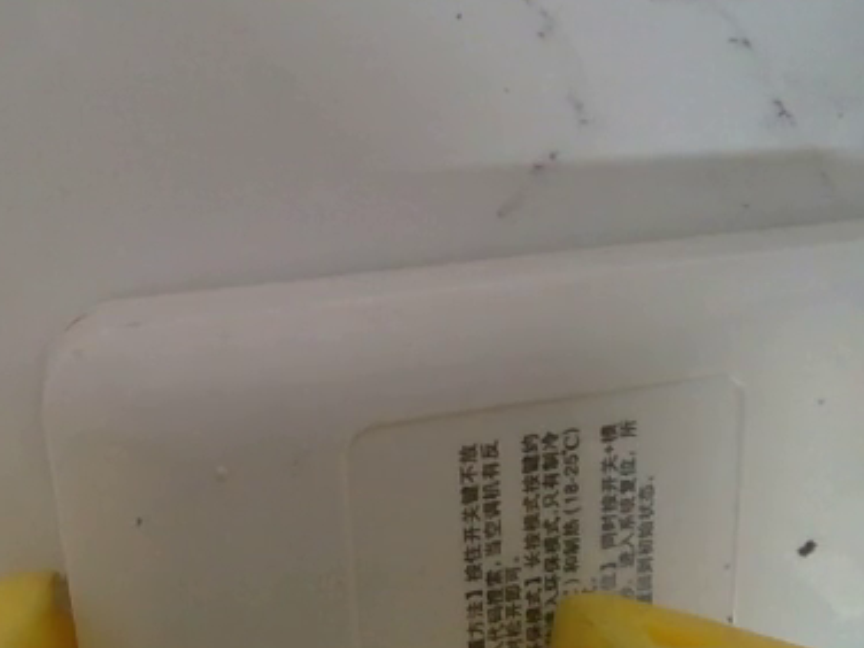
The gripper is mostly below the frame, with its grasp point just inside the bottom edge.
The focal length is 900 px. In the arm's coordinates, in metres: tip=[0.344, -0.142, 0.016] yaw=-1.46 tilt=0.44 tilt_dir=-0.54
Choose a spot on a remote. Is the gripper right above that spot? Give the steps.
Remote: pixel (502, 467)
Going straight down, the gripper lands at: (323, 628)
Error right in the picture ≈ 0.014 m
Error up in the picture ≈ 0.020 m
Picture right, in the arm's axes = (cos(yaw), sin(yaw)) = (cos(-1.46), sin(-1.46)) = (0.111, -0.994)
Picture up, in the arm's axes = (-sin(yaw), cos(yaw)) = (0.994, 0.111)
Move = error right · picture right + error up · picture up = 0.014 · (0.111, -0.994) + 0.020 · (0.994, 0.111) = (0.021, -0.012) m
Goal = tip + move = (0.344, -0.142) + (0.021, -0.012) = (0.365, -0.154) m
Distance to move = √(0.021² + (-0.012)²) = 0.024 m
Lined up (within 0.02 m)? 0.024 ≥ 0.02, so no
